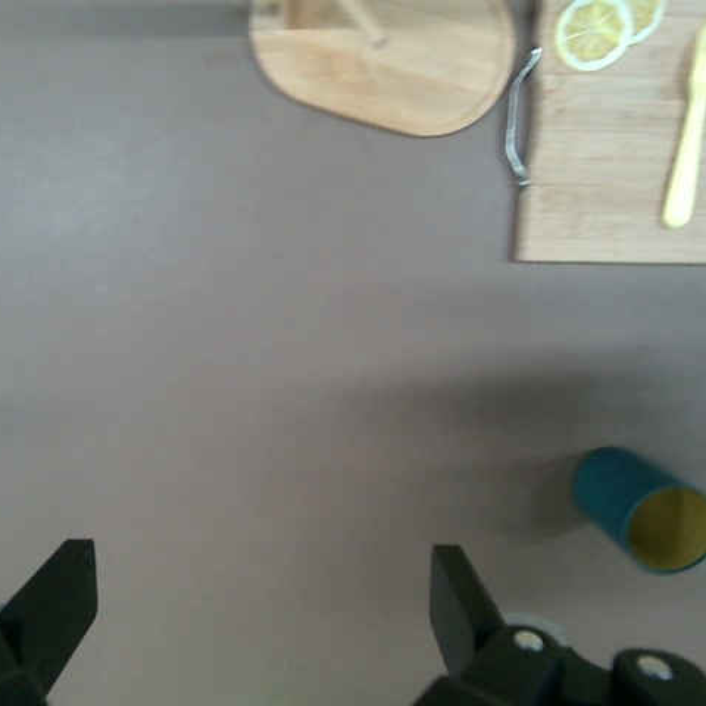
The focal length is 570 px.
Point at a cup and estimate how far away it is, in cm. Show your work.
Position in the image: (667, 522)
Opposite edges: (616, 540), (674, 478)
Span in the image = sqrt((674 - 616)^2 + (540 - 478)^2) = 85 px
True span: about 7.1 cm
Depth = focal length * true span / span in the image = 570 * 7.1 / 85 = 47.6 cm
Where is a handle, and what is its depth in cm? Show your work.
Position in the image: (683, 187)
Opposite edges: (674, 227), (702, 100)
Span in the image = sqrt((702 - 674)^2 + (227 - 100)^2) = 130 px
True span: about 10.4 cm
Depth = focal length * true span / span in the image = 570 * 10.4 / 130 = 45.6 cm
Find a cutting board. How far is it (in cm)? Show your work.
Position in the image: (605, 131)
Opposite edges: (640, 43), (640, 262)
Span in the image = 262 - 43 = 219 px
True span: about 18.1 cm
Depth = focal length * true span / span in the image = 570 * 18.1 / 219 = 47.1 cm
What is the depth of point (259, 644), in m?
0.587
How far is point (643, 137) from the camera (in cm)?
48.3
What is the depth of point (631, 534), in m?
0.517
